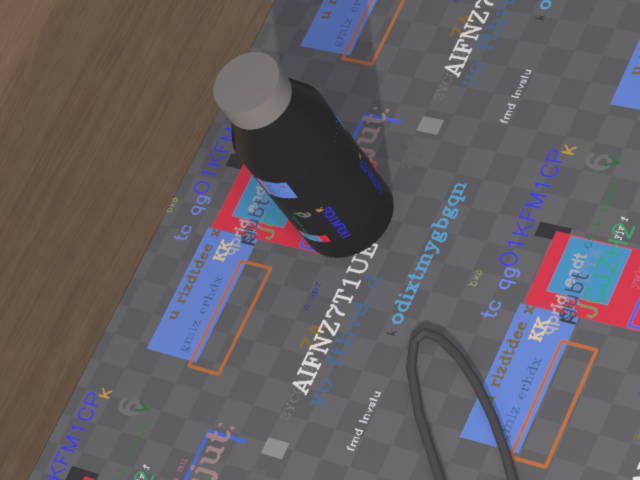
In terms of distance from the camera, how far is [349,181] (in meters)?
1.038

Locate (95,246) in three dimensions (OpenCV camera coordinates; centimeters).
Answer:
(-20.7, 0.6, 222.1)

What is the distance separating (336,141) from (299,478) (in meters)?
0.144

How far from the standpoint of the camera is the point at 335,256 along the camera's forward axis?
1074 mm

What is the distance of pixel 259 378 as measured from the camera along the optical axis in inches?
41.68

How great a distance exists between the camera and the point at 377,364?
1.037 m

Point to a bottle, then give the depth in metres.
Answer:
(303, 156), 1.011 metres

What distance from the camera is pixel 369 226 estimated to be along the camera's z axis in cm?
106.2

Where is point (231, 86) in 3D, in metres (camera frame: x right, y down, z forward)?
(-0.037, -0.064, 1.000)

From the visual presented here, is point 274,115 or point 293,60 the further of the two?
point 293,60

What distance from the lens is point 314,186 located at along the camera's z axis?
1.027 meters

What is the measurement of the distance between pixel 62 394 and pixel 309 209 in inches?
45.01

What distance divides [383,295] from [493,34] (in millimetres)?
138

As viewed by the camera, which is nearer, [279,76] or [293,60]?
[279,76]

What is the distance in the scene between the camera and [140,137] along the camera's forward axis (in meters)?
2.267

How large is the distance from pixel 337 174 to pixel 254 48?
148mm

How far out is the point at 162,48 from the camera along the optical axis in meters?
2.313
